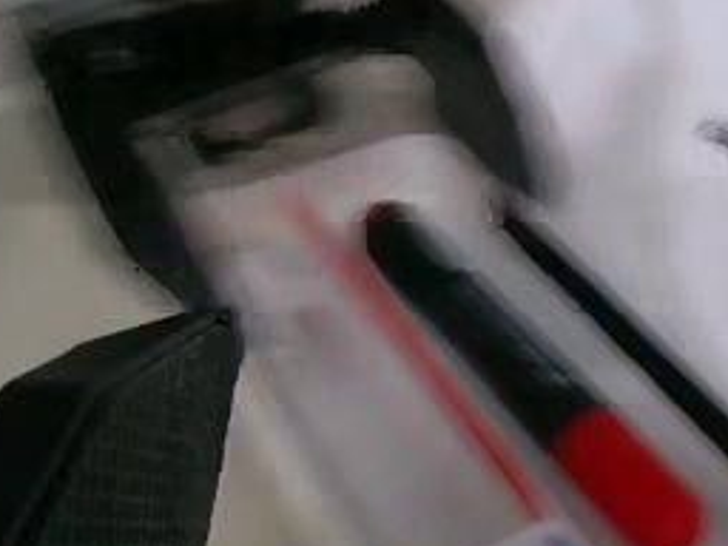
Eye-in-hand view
The distance from the camera to pixel x=436, y=487 is 0.25 metres.
Depth comparison of pixel x=692, y=467 and pixel x=365, y=254: the farther is pixel x=365, y=254.
The 3D distance between pixel x=692, y=467 and pixel x=371, y=462 comes to 0.07 metres.
As far as I can tell, pixel x=371, y=462 is 0.26 metres from the camera.
Relative to the camera, pixel x=476, y=513 sits at a depth of 0.24 metres.
The depth at pixel x=41, y=98 is 0.24 metres.
The straight-line distance between pixel x=41, y=98 and pixel x=365, y=254 is 0.10 metres.
A straight line from pixel x=436, y=487 to pixel x=476, y=513 would be 0.01 metres long.
